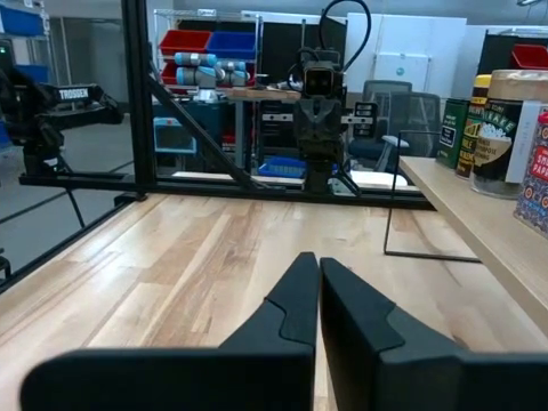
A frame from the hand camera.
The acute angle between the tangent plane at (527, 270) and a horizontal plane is 2°.
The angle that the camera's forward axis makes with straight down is 69°.
